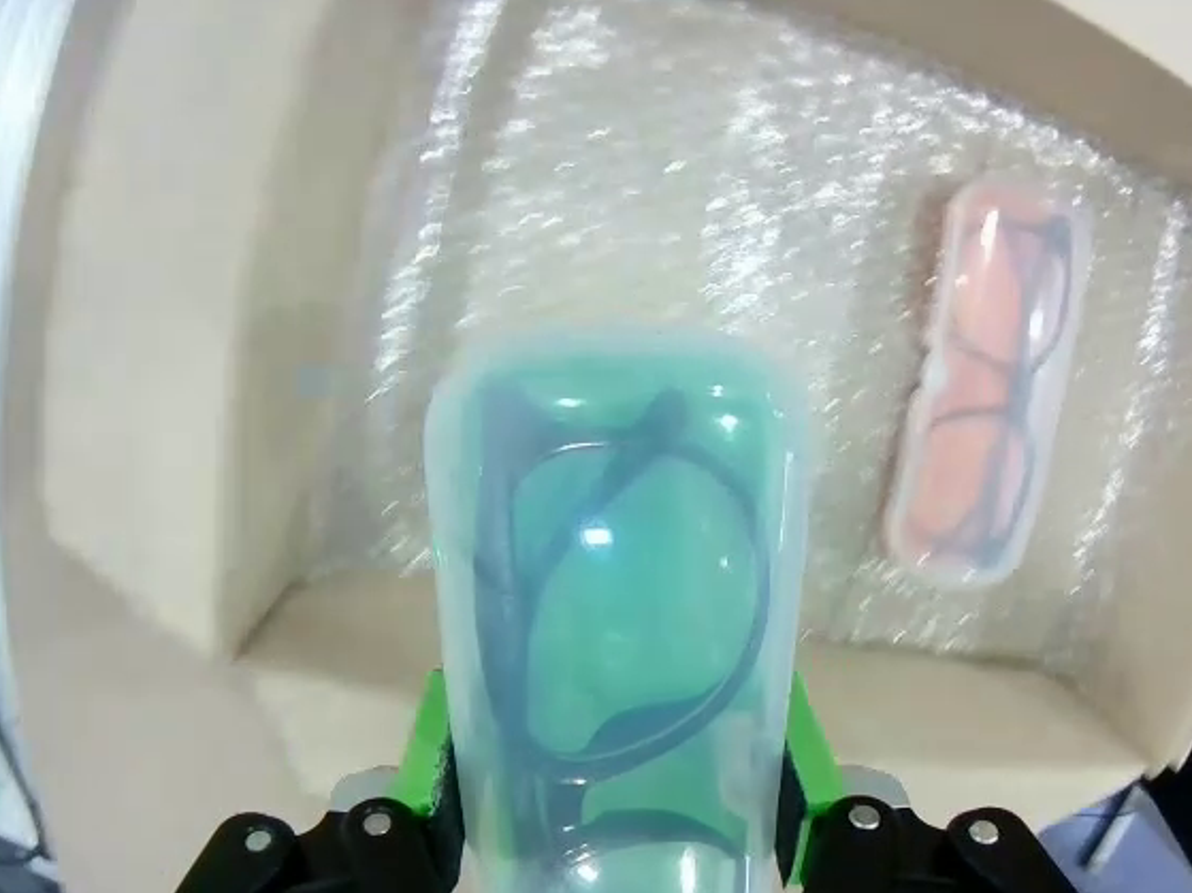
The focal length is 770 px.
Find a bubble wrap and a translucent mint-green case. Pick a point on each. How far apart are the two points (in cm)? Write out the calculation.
Bubble wrap: pixel (632, 158), depth ~ 25.9 cm
Translucent mint-green case: pixel (617, 480), depth ~ 11.1 cm
Difference across the image ~ 12.4 cm
Depth difference = 25.9 - 11.1 = 14.8 cm
Total distance = sqrt(difference across the image**2 + depth difference**2) = sqrt(12.4**2 + 14.8**2) = 19.3 cm
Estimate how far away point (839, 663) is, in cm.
30.6
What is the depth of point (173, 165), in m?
0.169
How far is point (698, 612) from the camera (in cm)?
11.4
